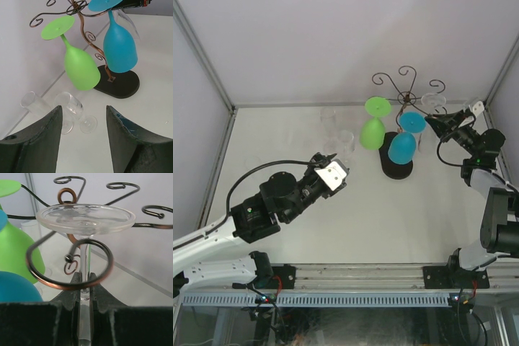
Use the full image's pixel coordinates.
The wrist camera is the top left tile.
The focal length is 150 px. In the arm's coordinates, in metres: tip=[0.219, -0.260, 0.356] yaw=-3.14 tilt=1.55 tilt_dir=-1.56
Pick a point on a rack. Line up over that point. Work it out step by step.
Rack: pixel (121, 81)
Spot straight below the gripper: (139, 168)
Offset right in the image ≈ -0.001 m
Offset up in the image ≈ 0.296 m
Image right, in the arm's axes = (cos(yaw), sin(yaw)) = (cos(-3.14), sin(-3.14)) = (-1.000, -0.002)
Image up, in the arm's axes = (-sin(yaw), cos(yaw)) = (0.002, -1.000)
Move = offset right * image right + offset up * image up = -0.001 * (-1.000, -0.002) + 0.296 * (0.002, -1.000) = (0.002, -0.296) m
New position = tip + move = (0.219, -0.260) + (0.002, -0.296) = (0.221, -0.556) m
Distance to move = sqrt(0.002^2 + (-0.296)^2) = 0.296 m
Lined up already (within 0.02 m)? 0.296 >= 0.02, so no
